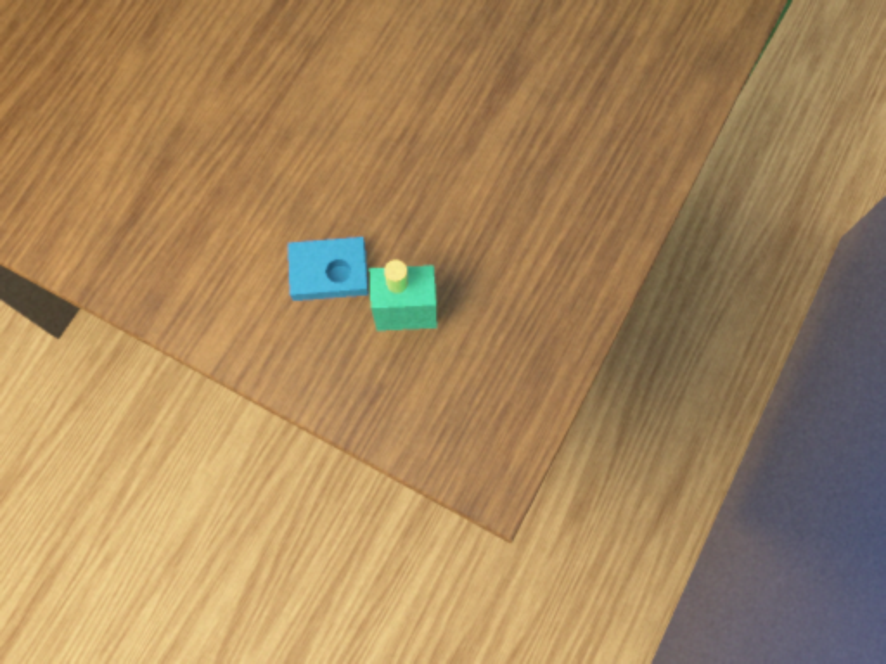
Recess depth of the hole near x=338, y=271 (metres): 0.019
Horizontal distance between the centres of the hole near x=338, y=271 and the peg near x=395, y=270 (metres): 0.074
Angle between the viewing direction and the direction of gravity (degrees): 17
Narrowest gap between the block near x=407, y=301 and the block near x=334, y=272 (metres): 0.008
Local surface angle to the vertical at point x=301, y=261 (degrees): 90
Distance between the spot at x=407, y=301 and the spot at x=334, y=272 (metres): 0.126
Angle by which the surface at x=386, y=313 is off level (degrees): 88
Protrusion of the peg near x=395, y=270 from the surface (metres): 0.035
